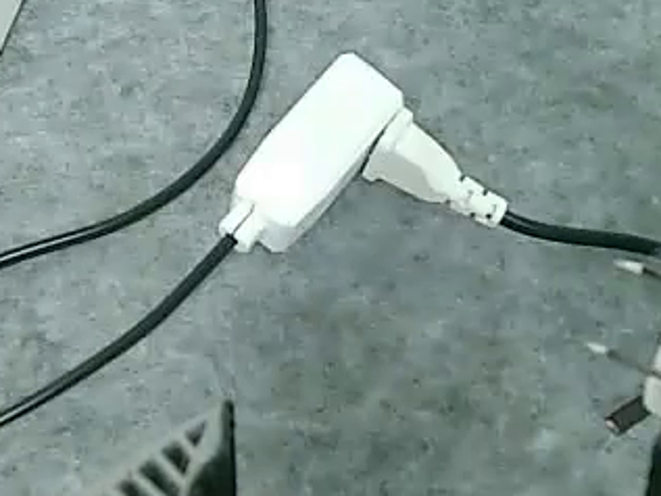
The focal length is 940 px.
<question>I'd like the distance from the camera to the spot at pixel (326, 63). No need to be exact.</question>
<answer>roughly 24 cm</answer>
<question>How far off is the spot at pixel (639, 55) from whoever took this picture? No need to be exact.</question>
<answer>roughly 25 cm</answer>
<question>the depth at the spot at pixel (270, 480)? No need to be exact.</question>
<answer>roughly 21 cm</answer>
